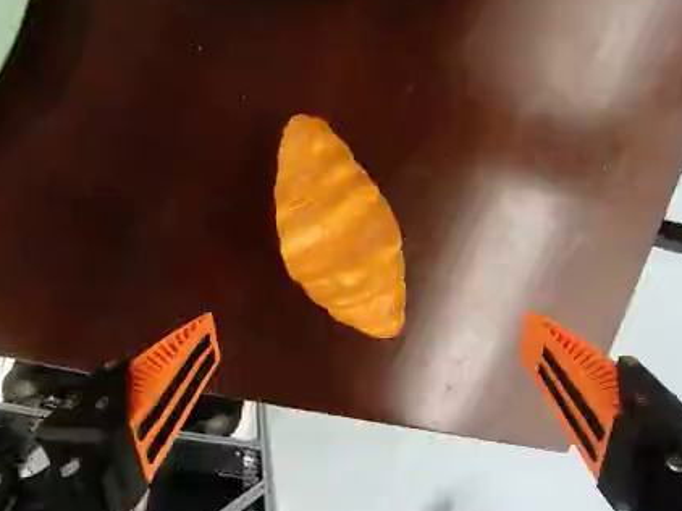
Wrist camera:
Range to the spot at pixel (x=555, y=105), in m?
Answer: 0.262 meters
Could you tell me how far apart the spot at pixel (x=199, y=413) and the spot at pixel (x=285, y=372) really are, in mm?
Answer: 762 millimeters
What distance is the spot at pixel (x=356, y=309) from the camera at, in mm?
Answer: 224 millimeters
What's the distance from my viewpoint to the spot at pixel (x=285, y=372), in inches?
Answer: 10.2 inches
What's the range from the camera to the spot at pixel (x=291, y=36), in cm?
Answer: 21.5 centimeters
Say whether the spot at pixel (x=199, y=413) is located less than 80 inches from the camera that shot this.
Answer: Yep
